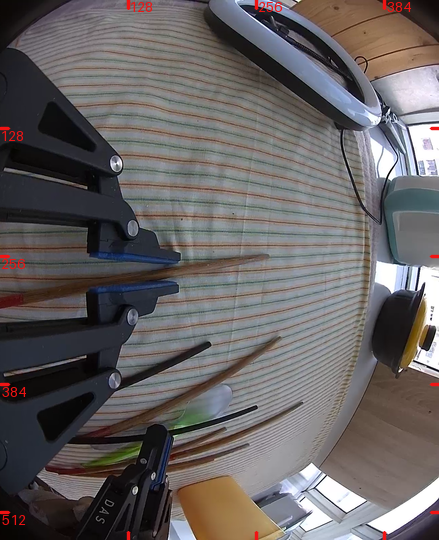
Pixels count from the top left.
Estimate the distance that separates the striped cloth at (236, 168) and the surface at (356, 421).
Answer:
65.4 centimeters
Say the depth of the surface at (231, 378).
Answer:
16.2 centimeters
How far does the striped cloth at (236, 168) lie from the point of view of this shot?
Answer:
13.4 centimeters
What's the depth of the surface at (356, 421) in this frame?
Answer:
37.9 centimeters
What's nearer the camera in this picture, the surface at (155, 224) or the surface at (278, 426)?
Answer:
The surface at (155, 224)
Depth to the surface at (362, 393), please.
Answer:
36.7 centimeters
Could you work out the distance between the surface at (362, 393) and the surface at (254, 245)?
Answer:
50.2 centimeters
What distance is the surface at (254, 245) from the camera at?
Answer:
15.0 centimeters
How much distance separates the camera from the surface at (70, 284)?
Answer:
9.9 centimeters
